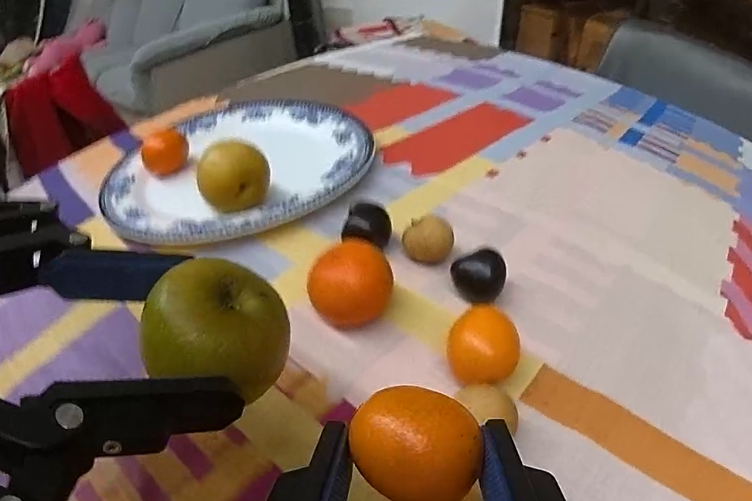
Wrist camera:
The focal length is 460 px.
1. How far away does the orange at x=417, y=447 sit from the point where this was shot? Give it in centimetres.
Roughly 9.8 centimetres.
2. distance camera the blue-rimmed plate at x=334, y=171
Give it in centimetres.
Roughly 30.5 centimetres.
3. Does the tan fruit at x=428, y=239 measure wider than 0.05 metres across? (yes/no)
No.
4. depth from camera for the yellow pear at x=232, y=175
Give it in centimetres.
Roughly 25.0 centimetres.
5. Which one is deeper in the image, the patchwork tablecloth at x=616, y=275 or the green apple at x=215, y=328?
The patchwork tablecloth.
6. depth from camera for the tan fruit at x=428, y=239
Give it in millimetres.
Roughly 239 millimetres.
